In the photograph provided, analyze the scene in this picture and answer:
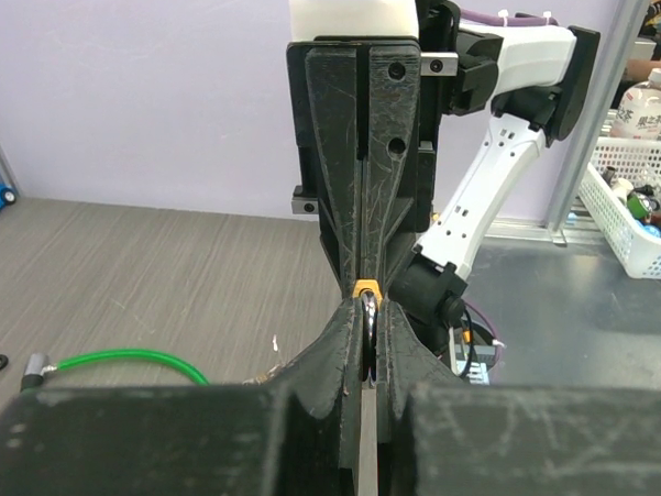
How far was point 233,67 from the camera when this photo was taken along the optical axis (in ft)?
2.472

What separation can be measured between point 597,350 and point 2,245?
924 mm

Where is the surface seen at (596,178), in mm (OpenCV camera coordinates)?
(467, -121, 790)

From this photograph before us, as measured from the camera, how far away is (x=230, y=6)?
0.700 meters

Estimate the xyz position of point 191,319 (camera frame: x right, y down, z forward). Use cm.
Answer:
(-19.1, 10.0, 68.3)

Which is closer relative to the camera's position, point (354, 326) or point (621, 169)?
point (354, 326)

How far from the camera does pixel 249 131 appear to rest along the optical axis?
2.672 ft

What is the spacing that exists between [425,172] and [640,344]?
1.904 ft

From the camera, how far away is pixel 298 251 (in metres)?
0.797

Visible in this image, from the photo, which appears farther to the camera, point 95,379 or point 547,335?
point 547,335

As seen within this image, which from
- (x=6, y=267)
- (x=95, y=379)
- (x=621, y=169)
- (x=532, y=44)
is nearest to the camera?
(x=532, y=44)

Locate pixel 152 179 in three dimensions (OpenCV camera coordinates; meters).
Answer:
(-0.320, -0.124, 0.897)

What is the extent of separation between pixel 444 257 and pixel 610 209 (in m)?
0.423

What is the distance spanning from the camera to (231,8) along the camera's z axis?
0.701m

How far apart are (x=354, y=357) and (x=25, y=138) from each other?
0.963 m

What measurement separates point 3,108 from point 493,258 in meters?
0.862

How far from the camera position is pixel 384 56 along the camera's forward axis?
20.2 cm

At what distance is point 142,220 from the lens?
2.833 feet

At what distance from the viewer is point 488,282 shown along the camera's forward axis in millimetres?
735

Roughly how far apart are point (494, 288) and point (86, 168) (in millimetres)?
747

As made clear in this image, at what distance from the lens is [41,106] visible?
837 mm

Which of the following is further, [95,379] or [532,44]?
[95,379]

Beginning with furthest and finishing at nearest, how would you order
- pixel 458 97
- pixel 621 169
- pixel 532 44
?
pixel 621 169 → pixel 532 44 → pixel 458 97
